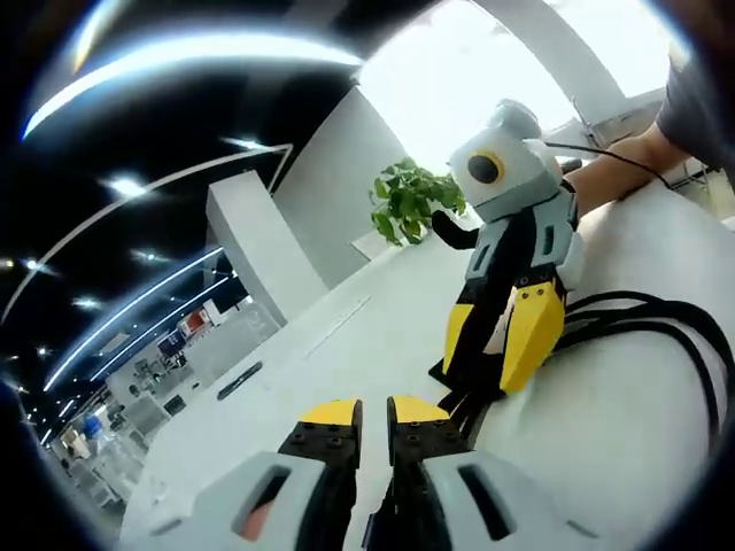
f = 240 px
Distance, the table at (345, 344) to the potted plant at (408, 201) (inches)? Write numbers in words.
twenty-five inches
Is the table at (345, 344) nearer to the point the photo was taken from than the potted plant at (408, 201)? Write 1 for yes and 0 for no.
1
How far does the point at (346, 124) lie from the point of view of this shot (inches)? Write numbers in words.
ninety-nine inches
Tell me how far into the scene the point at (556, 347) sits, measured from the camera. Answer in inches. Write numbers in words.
four inches
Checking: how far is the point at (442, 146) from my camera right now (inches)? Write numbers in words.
eighty-three inches
